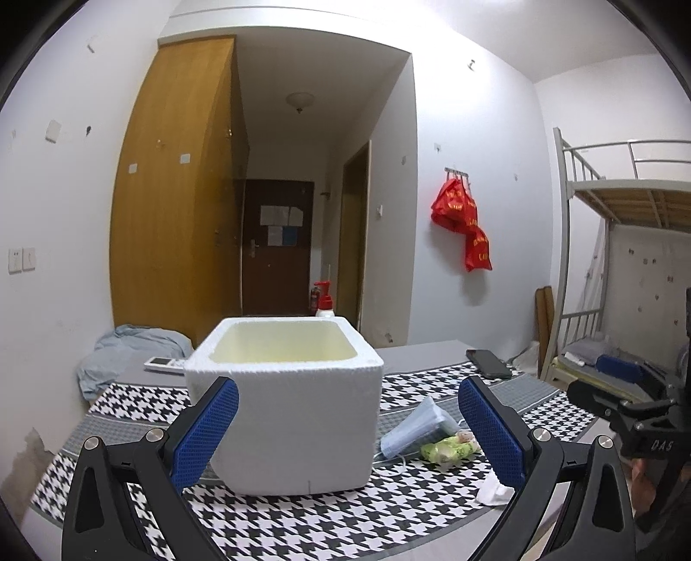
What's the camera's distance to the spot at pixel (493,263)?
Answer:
Roughly 67.2 in.
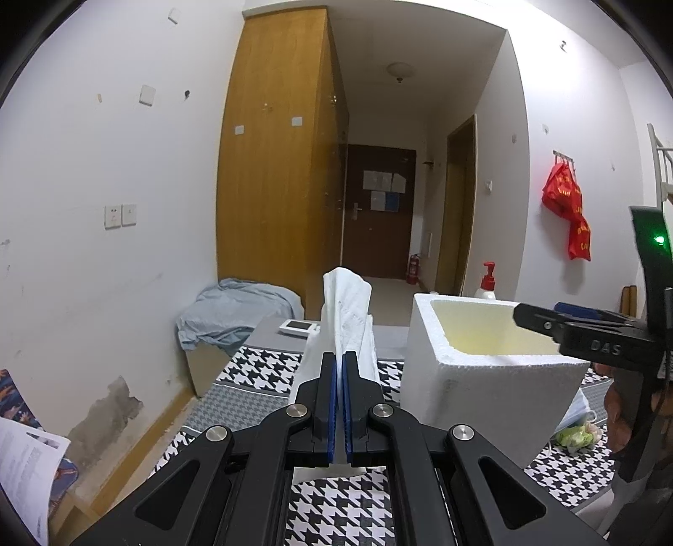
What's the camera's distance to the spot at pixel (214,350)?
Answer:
Roughly 42.1 in.
